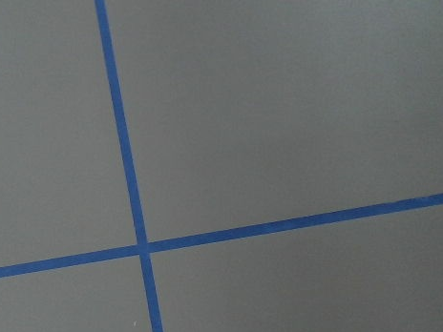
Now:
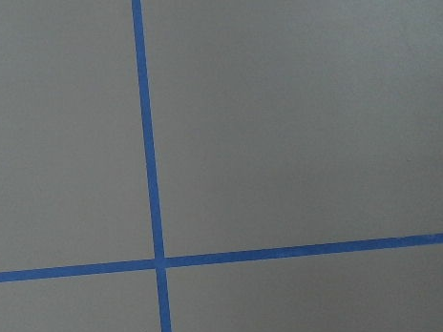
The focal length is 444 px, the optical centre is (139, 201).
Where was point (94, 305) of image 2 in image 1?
[78, 298]
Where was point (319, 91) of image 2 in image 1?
[297, 53]
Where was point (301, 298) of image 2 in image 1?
[292, 273]
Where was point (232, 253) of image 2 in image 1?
[218, 232]
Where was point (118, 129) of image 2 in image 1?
[89, 111]
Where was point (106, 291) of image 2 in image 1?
[89, 282]
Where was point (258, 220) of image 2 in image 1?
[242, 196]
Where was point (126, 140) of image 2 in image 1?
[98, 122]
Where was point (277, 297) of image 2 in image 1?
[267, 274]
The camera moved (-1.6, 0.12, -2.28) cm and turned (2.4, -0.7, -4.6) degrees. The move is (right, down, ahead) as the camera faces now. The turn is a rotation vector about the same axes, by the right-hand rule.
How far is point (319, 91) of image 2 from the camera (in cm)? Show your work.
Same point in image 1: (297, 53)
Lens distortion: small
With the camera's turn undone = (297, 53) rotated by (-2.4, 0.7, 4.6) degrees = (312, 86)
Parallax in x = 312 - 319 = -7 px, too small to triangulate
Depth by eye ≈ 45.7 cm
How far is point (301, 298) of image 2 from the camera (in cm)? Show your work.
Same point in image 1: (292, 273)
Lens distortion: small
With the camera's turn undone = (292, 273) rotated by (-2.4, 0.7, 4.6) degrees = (292, 305)
Parallax in x = 292 - 301 = -9 px, too small to triangulate
Depth by eye ≈ 42.6 cm
